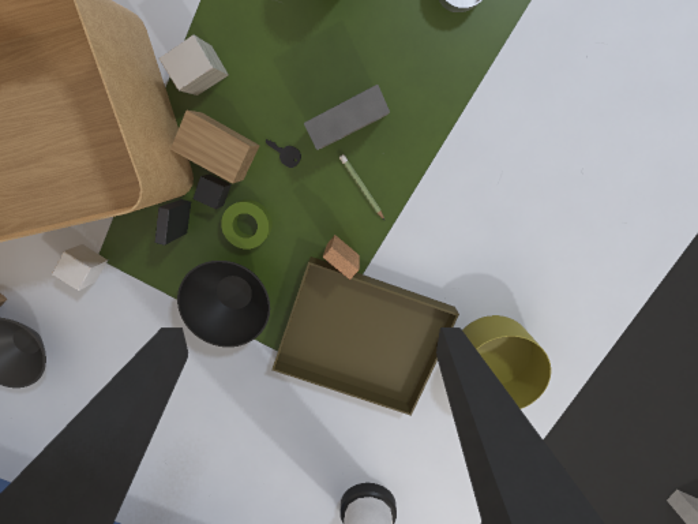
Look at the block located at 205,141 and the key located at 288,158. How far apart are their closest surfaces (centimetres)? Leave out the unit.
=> 0.9
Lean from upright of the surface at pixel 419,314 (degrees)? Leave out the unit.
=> 90
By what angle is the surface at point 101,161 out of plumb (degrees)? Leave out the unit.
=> 90
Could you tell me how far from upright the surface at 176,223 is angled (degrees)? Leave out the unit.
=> 0
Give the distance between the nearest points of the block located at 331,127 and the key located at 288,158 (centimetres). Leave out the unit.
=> 2.6
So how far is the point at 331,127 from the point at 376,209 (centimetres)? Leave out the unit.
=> 12.4
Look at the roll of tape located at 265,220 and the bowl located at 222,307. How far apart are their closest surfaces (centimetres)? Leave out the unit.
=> 2.3
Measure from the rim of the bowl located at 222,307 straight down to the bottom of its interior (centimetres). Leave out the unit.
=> 4.4
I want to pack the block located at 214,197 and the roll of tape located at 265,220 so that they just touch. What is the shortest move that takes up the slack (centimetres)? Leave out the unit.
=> 0.9
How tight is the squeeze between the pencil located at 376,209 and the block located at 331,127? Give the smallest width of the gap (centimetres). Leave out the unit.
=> 1.8
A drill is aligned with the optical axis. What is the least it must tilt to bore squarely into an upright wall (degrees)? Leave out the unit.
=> 73
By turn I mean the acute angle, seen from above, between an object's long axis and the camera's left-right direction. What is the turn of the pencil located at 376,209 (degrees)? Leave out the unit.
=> 55
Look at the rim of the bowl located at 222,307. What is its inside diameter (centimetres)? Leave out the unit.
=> 11.3
